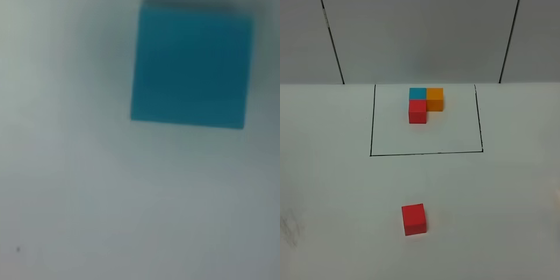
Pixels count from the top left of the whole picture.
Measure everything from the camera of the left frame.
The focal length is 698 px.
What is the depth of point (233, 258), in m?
0.285
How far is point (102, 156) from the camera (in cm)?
28.3
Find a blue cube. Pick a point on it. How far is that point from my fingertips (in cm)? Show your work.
Where the fingertips would meet: at (155, 223), depth ≈ 12.0 cm
Blue cube: at (192, 63), depth ≈ 24.0 cm
Ahead = object depth − fingertip depth = 24.0 − 12.0 = 12.0 cm
Right of the fingertips ≈ 1.7 cm
Down from the fingertips ≈ -2.4 cm
Total distance = √(ahead² + right² + down²) = √(12.0² + 1.7² + (-2.4)²) = 12.4 cm
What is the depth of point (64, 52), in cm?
28.0
